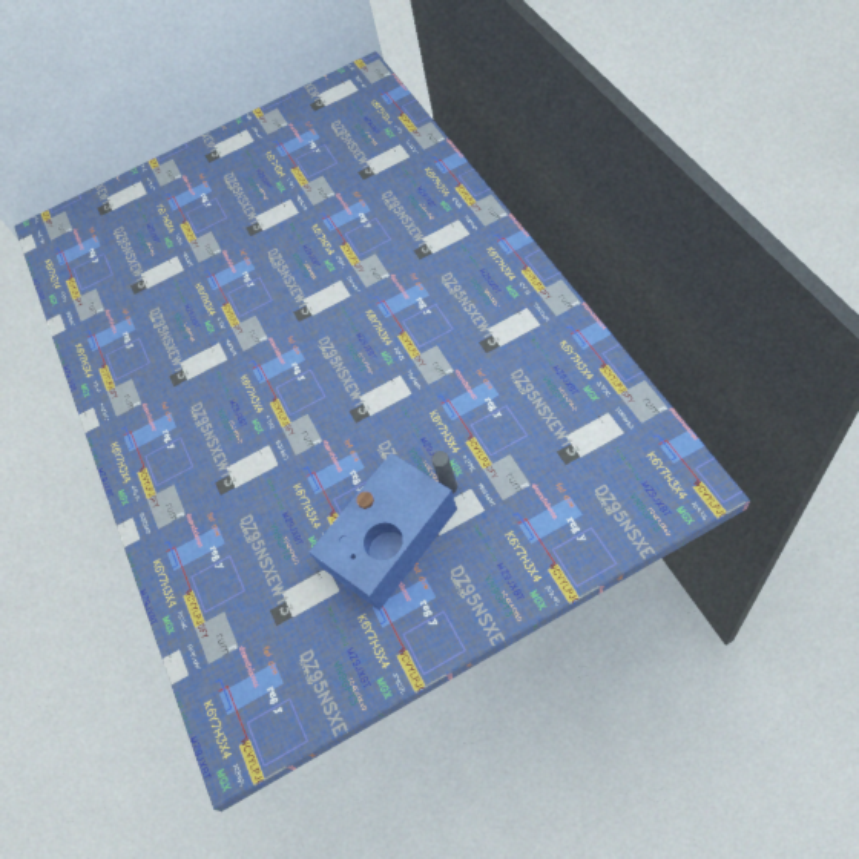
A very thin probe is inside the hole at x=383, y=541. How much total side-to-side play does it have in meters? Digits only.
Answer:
0.050
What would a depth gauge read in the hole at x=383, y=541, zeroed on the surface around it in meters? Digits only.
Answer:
0.032
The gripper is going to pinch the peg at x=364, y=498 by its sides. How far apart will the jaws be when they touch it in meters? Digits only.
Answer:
0.022
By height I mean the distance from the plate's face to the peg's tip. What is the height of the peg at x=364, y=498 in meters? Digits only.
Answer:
0.007
